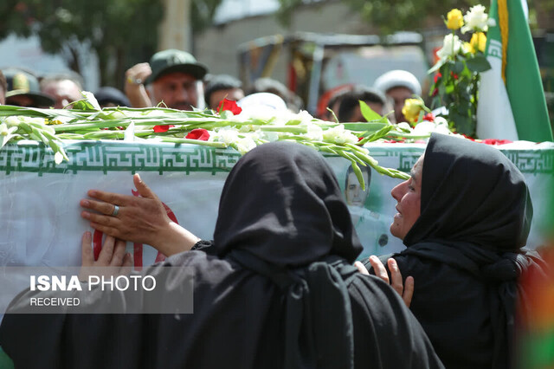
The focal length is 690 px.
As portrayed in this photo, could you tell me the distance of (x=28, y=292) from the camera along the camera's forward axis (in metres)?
1.78

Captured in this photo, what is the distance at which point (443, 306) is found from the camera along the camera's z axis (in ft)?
6.50

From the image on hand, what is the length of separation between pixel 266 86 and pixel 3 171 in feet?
14.8

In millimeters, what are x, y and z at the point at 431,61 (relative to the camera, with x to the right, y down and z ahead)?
(2300, -1836, 10258)

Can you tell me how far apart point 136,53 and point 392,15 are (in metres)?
8.16

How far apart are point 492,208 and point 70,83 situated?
3908 mm

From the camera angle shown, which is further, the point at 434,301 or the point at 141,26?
the point at 141,26

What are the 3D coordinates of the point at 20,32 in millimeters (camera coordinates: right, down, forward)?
(-5412, -3203, 14531)

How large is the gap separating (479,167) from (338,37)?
964cm

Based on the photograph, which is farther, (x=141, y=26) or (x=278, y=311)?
(x=141, y=26)

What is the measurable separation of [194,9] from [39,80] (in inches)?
341

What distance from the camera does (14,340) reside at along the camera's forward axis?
170 cm

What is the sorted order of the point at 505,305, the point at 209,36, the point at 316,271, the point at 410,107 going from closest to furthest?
the point at 316,271, the point at 505,305, the point at 410,107, the point at 209,36

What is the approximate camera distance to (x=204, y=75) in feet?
15.3

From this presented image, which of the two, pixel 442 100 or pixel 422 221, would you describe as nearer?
pixel 422 221

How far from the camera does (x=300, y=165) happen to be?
5.66 feet

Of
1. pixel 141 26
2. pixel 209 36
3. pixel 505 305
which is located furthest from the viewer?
pixel 209 36

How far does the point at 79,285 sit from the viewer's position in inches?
70.7

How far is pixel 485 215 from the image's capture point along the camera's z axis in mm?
2033

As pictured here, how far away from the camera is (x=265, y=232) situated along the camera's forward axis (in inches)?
64.0

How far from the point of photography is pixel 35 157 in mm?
1940

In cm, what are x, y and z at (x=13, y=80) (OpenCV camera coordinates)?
(-191, -75, 500)

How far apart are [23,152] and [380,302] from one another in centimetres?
106
